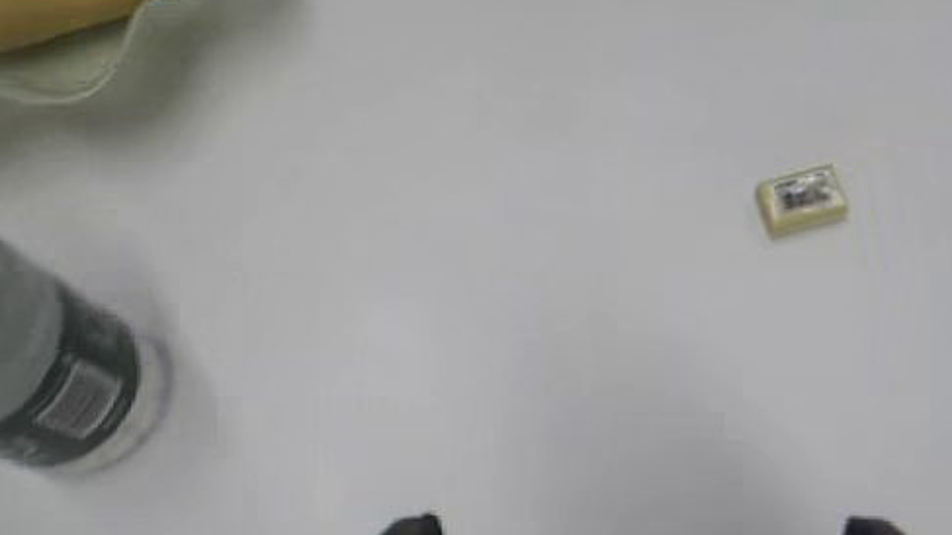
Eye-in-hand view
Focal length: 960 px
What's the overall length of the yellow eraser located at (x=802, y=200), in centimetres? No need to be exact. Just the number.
3
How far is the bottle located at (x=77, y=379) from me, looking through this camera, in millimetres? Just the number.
298
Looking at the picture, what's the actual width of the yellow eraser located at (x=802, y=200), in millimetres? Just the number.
22
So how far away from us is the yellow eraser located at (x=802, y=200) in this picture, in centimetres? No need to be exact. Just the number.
38
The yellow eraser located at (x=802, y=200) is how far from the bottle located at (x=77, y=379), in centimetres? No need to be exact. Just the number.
26
